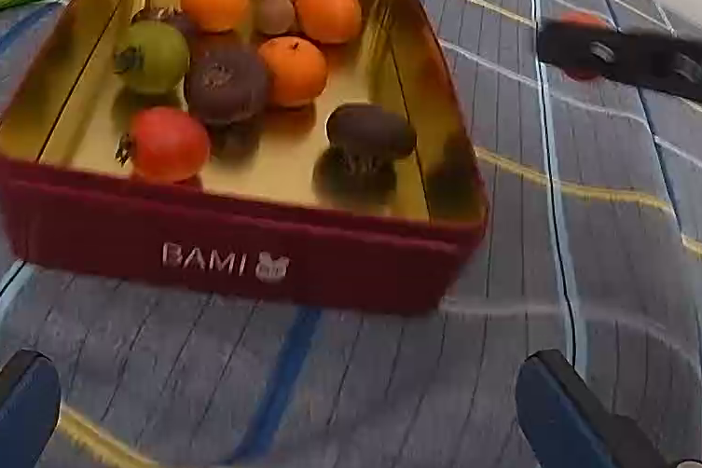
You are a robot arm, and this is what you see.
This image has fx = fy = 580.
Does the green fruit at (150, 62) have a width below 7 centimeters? Yes
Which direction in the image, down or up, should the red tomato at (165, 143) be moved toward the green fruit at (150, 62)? up
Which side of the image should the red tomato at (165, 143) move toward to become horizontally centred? right
